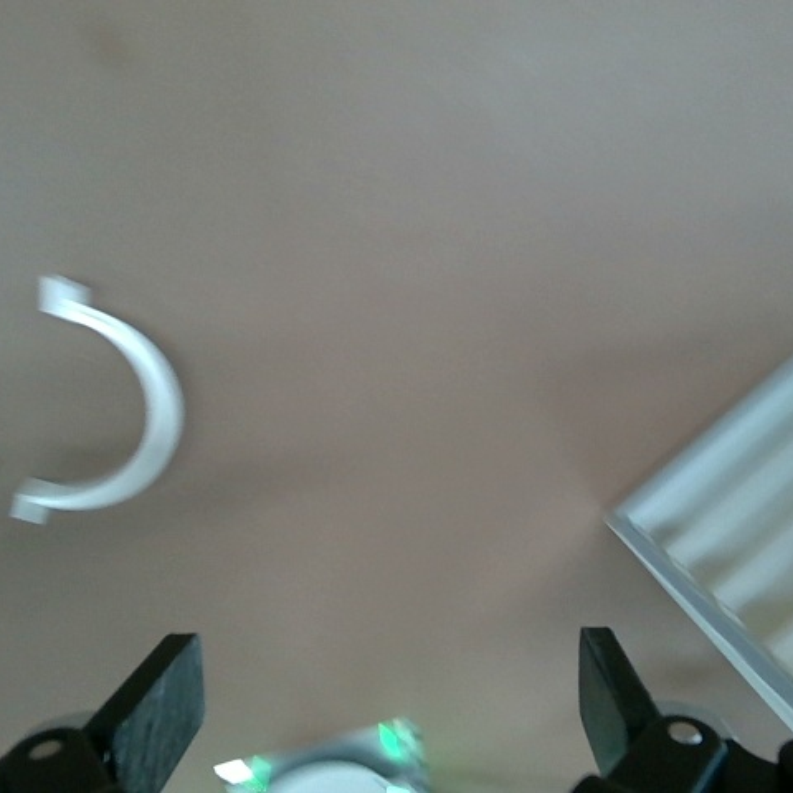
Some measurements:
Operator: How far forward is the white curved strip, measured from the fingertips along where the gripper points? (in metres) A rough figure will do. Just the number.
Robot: 0.32
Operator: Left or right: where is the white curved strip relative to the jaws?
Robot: left
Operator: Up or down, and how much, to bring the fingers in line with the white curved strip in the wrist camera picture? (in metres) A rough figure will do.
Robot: up: 0.11
